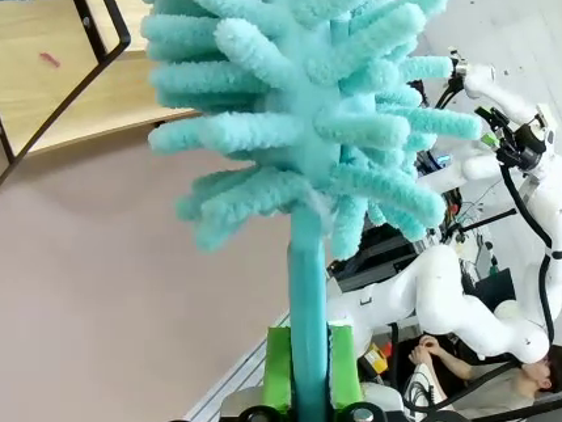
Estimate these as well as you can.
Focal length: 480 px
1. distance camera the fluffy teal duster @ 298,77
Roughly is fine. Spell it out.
eleven centimetres
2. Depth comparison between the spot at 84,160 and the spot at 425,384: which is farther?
the spot at 425,384
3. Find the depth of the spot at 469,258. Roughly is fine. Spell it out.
two hundred fifty centimetres
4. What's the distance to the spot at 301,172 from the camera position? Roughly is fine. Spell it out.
twelve centimetres
